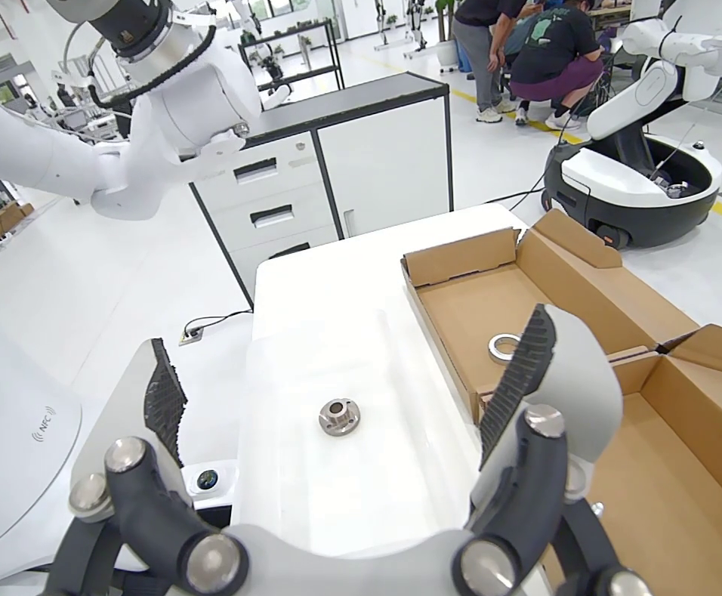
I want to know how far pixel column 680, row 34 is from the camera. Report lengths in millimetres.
1105 millimetres

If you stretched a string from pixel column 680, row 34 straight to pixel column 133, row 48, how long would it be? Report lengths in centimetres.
157.8 centimetres

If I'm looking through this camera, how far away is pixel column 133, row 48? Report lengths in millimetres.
310 millimetres

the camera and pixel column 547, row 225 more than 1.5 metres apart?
No

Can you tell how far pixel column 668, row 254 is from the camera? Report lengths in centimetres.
162.6 centimetres

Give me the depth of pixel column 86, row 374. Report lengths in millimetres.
1694 millimetres

